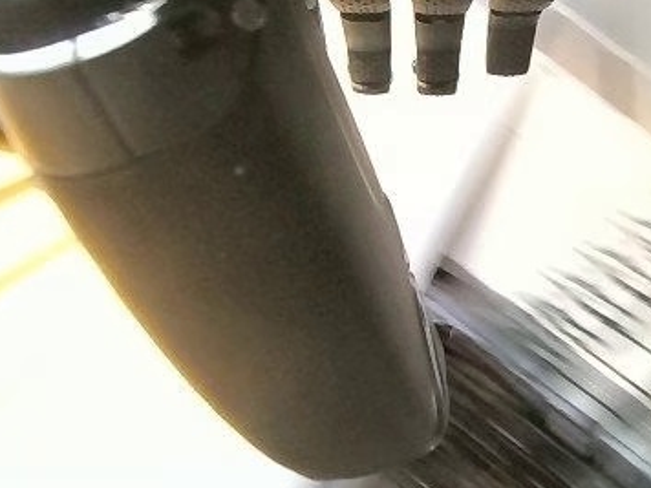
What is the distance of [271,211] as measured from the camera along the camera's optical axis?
0.205ft

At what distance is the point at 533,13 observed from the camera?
13.1cm

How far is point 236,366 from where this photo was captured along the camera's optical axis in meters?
0.08

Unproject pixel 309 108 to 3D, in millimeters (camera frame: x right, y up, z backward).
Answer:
(-2, 15, -60)

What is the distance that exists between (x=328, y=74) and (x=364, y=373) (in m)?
0.04

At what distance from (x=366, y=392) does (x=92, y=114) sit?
2.10 inches

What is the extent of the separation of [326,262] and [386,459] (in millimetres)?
47

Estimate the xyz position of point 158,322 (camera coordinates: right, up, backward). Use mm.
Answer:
(-21, -9, -74)

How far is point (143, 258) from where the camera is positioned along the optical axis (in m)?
0.07

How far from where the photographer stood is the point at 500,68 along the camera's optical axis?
15.0cm

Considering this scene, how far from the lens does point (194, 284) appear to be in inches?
2.66

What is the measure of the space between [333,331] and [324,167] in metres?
0.02

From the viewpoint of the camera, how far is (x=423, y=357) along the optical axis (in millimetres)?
90

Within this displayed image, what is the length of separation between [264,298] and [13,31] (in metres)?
0.04

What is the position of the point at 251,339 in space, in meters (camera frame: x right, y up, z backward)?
(-0.009, -0.012, -0.073)

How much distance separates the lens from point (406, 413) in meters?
0.09

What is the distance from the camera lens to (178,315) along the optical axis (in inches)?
2.81
